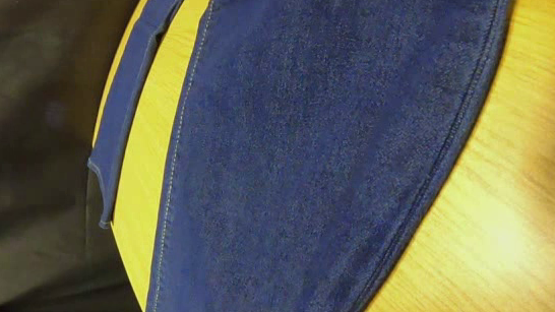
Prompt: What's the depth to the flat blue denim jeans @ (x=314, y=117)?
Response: 13.9 cm

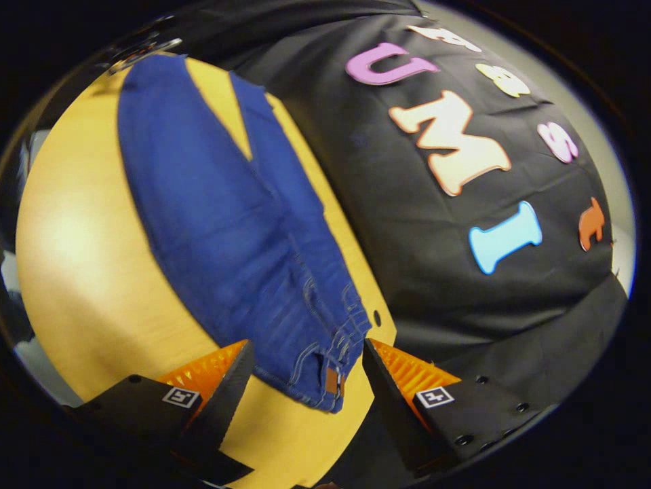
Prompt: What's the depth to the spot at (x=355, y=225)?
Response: 77.2 cm

